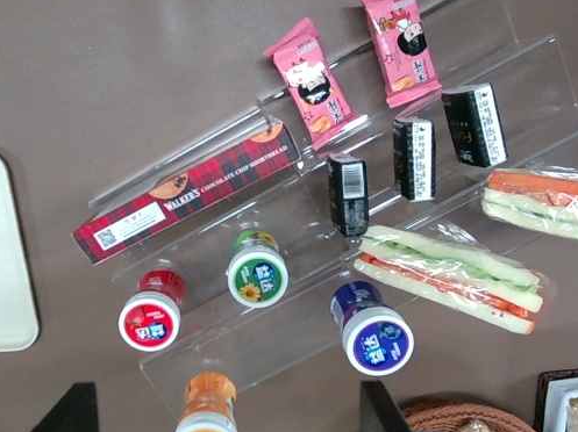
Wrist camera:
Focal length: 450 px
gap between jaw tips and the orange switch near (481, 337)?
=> No orange switch visible
